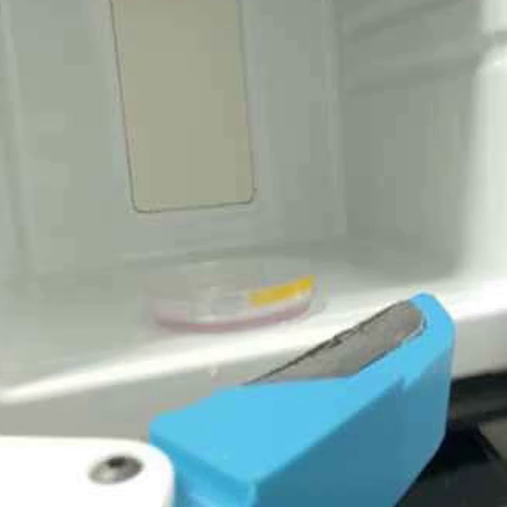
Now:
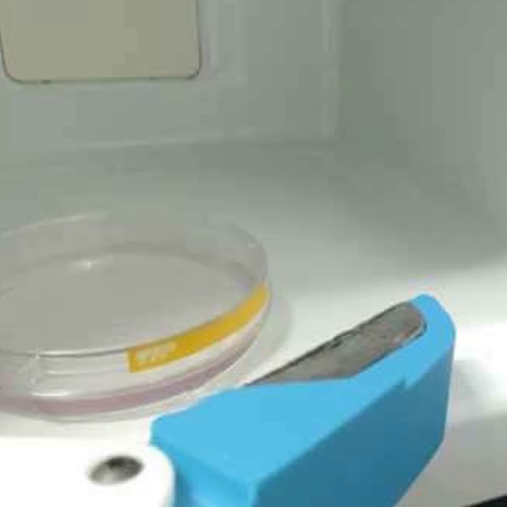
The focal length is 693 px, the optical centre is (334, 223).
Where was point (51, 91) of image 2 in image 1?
[159, 217]
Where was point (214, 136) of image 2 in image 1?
[266, 241]
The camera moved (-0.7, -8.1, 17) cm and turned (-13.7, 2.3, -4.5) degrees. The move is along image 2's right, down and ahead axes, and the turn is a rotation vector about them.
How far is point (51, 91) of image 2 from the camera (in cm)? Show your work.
Same point in image 1: (159, 217)
Lens distortion: small
Corrected for the turn = (159, 217) rotated by (13.7, -2.3, 4.5) degrees = (130, 31)
Shift in x = 130 - 51 = 79 px
Pixels from centre = 130 - 334 = -204 px
Depth = (focal length × move right - pixels from centre × move ahead) / shift = (693 × (-0.7) - (-204) × 17) / 79 = (-485.1 - (-3468)) / 79 = 2982.9 / 79 = 37.8 cm
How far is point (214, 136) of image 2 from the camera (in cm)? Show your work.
Same point in image 1: (266, 241)
Lens distortion: small
Corrected for the turn = (266, 241) rotated by (13.7, -2.3, 4.5) degrees = (241, 66)
Shift in y = 66 - 136 = -70 px
Pixels from centre = 66 - 223 = -157 px
Depth = (focal length × move down - pixels from centre × move ahead) / shift = (693 × (-8.1) - (-157) × 17) / (-70) = (-5613.3 - (-2669)) / (-70) = -2944.3 / (-70) = 42.1 cm
